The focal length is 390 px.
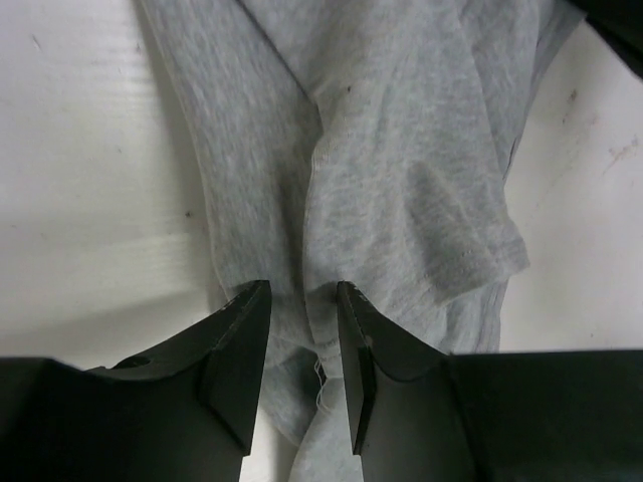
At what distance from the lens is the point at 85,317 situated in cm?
14.6

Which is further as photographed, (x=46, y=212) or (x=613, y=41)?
(x=613, y=41)

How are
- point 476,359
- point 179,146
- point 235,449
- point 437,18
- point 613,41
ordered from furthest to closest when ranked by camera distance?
point 613,41 > point 437,18 > point 179,146 > point 235,449 > point 476,359

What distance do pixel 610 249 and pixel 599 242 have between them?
0.02m

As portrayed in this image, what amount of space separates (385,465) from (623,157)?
1.163 feet

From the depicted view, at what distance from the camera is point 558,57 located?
0.25 meters

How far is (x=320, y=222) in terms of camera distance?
6.19 inches

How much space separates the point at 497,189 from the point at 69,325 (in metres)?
0.20

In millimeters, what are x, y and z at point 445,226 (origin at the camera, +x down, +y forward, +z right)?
(-10, 187, 63)

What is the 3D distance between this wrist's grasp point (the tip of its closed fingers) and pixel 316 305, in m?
0.02

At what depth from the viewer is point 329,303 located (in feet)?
0.55

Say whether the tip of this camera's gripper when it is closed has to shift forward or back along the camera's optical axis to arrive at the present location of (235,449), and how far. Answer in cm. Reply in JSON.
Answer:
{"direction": "back", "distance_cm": 5.5}

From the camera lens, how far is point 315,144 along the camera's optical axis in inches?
6.31

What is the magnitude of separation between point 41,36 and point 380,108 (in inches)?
4.81

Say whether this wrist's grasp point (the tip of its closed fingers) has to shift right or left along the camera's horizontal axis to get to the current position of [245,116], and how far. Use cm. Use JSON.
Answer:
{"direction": "left", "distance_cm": 2.1}

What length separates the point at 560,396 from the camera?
0.03 meters

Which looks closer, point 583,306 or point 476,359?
point 476,359

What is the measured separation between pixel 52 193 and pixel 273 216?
0.256 ft

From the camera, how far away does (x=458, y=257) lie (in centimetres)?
18.7

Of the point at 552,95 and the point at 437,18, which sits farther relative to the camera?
the point at 552,95

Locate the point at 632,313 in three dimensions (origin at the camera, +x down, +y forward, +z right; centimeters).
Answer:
(6.5, 37.2, 30.6)

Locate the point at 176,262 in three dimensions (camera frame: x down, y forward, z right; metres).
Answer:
(0.006, 0.159, -0.056)

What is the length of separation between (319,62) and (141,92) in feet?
0.23

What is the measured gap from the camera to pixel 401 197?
0.18m

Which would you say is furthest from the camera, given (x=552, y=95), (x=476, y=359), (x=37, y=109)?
(x=552, y=95)

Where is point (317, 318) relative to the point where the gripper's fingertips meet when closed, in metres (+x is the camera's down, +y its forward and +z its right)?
(0.014, 0.019, 0.006)

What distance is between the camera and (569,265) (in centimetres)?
30.3
